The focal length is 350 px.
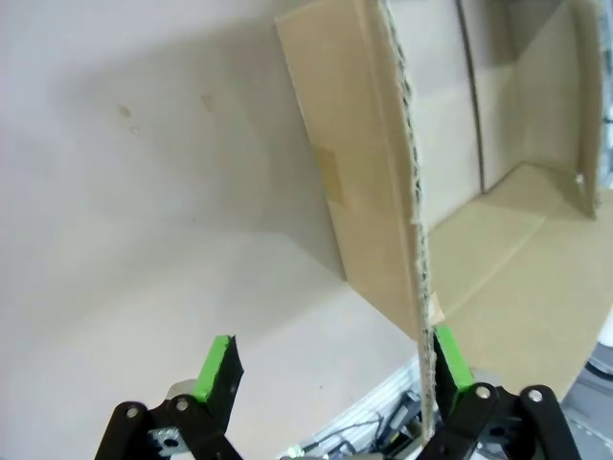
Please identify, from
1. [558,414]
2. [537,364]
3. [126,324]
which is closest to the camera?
[558,414]

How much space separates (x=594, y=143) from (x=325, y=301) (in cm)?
33.9

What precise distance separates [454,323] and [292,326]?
0.498ft

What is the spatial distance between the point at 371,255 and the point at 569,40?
368 millimetres

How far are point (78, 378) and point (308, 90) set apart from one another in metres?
0.298

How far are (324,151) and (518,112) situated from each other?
0.337 meters

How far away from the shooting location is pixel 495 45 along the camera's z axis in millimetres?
341

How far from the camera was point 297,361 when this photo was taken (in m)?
0.351

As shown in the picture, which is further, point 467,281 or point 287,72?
point 467,281

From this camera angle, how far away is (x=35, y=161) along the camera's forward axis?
17.4 cm

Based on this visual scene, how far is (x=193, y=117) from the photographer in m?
0.221

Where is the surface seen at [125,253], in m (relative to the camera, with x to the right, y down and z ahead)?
(-0.130, 0.013, 0.228)

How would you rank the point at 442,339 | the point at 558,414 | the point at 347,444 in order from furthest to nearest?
the point at 347,444 > the point at 442,339 > the point at 558,414

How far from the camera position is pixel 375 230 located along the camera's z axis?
0.784ft

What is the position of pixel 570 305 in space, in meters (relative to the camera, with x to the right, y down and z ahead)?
(0.221, 0.059, 0.228)

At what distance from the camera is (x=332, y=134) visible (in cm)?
23.1

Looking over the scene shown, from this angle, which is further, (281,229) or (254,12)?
(281,229)

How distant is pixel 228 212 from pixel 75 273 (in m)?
0.126

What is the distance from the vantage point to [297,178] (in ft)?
0.912

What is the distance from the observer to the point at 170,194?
231 millimetres

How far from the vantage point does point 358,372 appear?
0.413 m

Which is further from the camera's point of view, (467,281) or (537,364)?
(467,281)

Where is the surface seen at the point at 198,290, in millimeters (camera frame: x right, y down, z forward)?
(-87, 45, 268)
